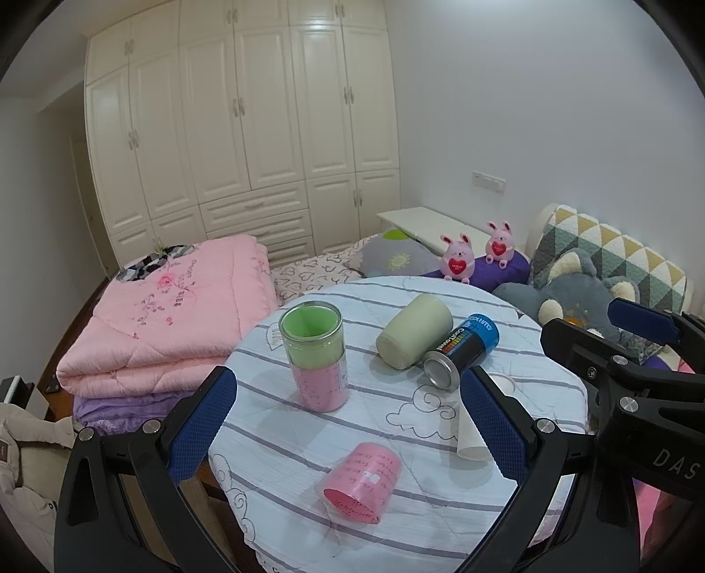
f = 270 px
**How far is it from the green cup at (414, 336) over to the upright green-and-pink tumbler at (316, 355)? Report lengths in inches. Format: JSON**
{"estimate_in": 6}

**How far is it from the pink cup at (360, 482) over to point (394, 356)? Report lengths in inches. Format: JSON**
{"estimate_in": 8}

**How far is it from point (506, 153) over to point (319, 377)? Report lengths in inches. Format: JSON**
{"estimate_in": 54}

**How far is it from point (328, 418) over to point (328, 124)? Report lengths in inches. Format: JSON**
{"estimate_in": 76}

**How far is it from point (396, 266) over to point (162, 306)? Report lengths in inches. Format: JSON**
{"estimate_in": 40}

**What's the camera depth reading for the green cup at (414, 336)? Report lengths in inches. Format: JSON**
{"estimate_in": 14}

